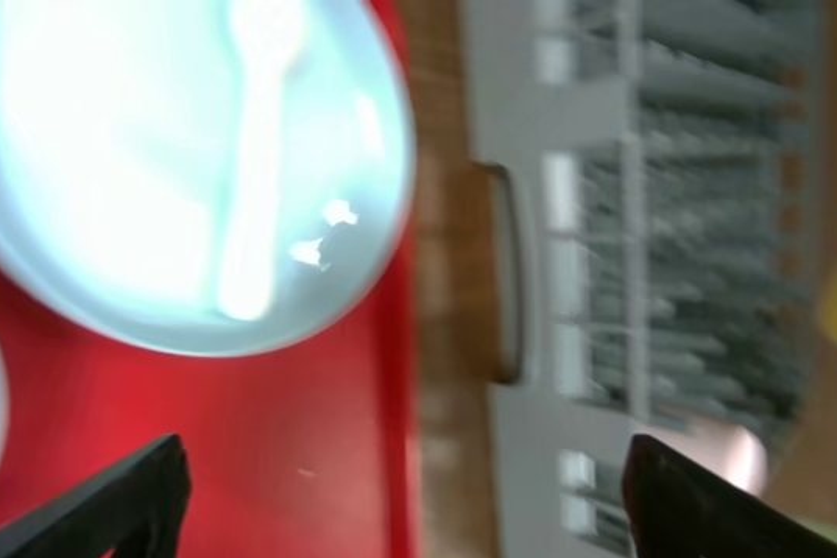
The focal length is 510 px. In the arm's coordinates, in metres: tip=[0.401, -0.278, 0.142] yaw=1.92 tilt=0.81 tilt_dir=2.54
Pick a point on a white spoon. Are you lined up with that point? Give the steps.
White spoon: at (251, 273)
Spot straight below the gripper: (187, 361)
Error right in the picture ≈ 0.032 m
Error up in the picture ≈ 0.034 m
Picture right, in the arm's axes = (cos(yaw), sin(yaw)) = (cos(1.92), sin(1.92)) = (-0.342, 0.940)
Picture up, in the arm's axes = (-sin(yaw), cos(yaw)) = (-0.940, -0.342)
Move = error right · picture right + error up · picture up = 0.032 · (-0.342, 0.940) + 0.034 · (-0.940, -0.342) = (-0.043, 0.018) m
New position = tip + move = (0.401, -0.278) + (-0.043, 0.018) = (0.358, -0.260) m
Distance to move = √((-0.043)² + 0.018²) = 0.047 m
Lined up (within 0.02 m)? 0.047 ≥ 0.02, so no
